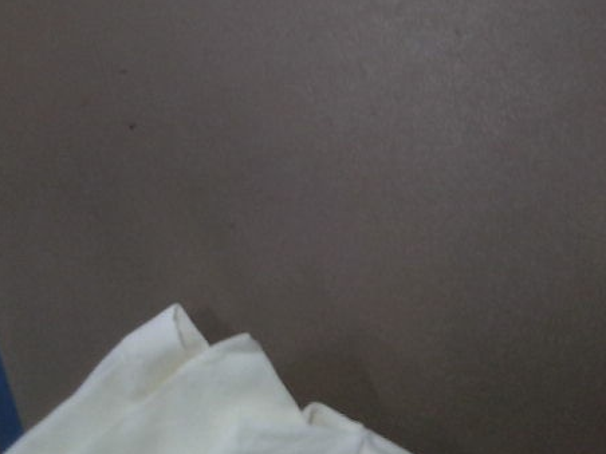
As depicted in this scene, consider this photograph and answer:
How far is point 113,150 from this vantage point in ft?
0.698

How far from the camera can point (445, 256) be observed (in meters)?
0.180

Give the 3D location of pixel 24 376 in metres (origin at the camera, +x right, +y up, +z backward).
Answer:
(-0.090, -0.048, -0.199)

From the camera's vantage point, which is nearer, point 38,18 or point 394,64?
point 394,64

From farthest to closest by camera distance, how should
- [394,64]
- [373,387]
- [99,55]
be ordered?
[99,55]
[394,64]
[373,387]

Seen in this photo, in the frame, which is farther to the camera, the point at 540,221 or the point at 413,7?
the point at 413,7

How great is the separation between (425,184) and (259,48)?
7.4 centimetres

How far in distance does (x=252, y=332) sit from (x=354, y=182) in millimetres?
55

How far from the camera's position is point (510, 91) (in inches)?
7.39

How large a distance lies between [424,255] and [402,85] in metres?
0.055

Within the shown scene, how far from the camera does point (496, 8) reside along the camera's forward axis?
7.69 inches

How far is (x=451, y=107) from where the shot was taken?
191mm

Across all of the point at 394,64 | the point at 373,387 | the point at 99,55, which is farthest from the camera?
the point at 99,55

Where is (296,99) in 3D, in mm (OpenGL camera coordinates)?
(-2, 42, -202)

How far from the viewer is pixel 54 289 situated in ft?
0.670

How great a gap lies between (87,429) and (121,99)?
0.110 m

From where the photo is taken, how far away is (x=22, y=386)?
19.8 cm

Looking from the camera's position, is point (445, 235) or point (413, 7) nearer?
point (445, 235)

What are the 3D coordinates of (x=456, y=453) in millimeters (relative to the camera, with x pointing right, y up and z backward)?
(41, -60, -165)

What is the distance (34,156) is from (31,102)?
0.070ft

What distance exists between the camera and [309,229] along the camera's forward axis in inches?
7.50

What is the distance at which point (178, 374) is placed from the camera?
0.181 meters

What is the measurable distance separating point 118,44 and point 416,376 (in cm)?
15.4
